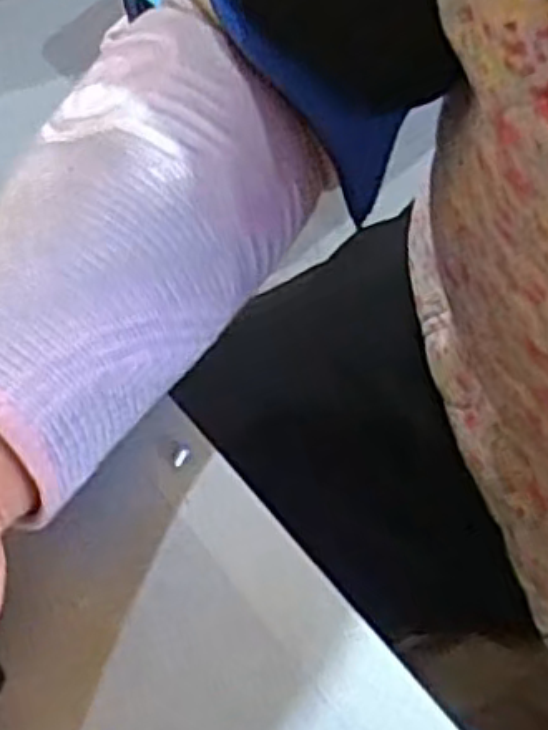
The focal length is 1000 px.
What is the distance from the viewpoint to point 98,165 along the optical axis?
31.0 cm

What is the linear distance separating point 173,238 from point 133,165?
1.06 inches

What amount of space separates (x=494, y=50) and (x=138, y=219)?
0.385 ft

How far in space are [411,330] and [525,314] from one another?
19.7 centimetres

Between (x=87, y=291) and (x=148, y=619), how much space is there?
110mm

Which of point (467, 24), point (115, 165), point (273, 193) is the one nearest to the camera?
point (467, 24)

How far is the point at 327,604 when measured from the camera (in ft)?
1.08

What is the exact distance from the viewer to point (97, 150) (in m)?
0.31

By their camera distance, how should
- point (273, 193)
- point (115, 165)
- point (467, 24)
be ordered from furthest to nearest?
point (273, 193), point (115, 165), point (467, 24)

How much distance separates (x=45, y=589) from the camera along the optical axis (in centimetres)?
32.8

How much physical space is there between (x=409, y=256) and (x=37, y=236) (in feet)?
0.83

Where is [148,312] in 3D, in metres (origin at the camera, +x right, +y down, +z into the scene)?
(-0.039, -0.016, 0.307)

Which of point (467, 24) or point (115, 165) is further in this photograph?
point (115, 165)

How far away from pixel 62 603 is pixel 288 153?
0.555 ft

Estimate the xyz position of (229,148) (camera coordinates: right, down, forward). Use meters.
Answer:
(-0.015, -0.073, 0.332)

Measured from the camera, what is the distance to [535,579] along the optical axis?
46.0cm

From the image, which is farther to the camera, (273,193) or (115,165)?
(273,193)

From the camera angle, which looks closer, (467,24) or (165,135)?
(467,24)

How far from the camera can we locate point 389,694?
31.7 centimetres

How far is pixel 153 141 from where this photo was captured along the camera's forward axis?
12.63 inches

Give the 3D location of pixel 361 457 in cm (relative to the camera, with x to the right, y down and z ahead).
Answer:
(4.2, 4.5, 51.5)

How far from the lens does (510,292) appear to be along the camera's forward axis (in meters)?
0.32

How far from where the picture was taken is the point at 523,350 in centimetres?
33.4
